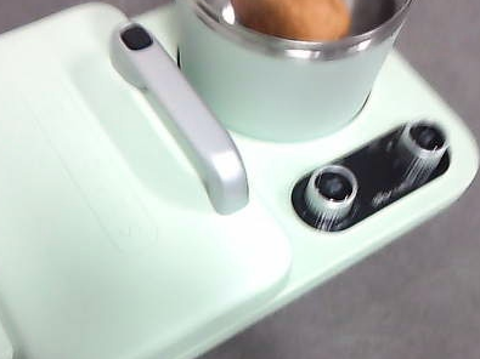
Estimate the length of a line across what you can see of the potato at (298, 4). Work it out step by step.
True size ≈ 7.7 cm
Opposite edges: (232, 4), (345, 4)
Size in pixels = 345 - 232 = 113 px
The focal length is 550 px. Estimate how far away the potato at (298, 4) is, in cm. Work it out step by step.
Distance = focal length · true size / size in pixels = 550 · 7.7 / 113 = 37.5 cm
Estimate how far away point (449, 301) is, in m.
0.425
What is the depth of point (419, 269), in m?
0.435
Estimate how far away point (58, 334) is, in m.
0.299
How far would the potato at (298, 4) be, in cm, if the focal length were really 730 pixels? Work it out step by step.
Distance = focal length · true size / size in pixels = 730 · 7.7 / 113 = 49.7 cm
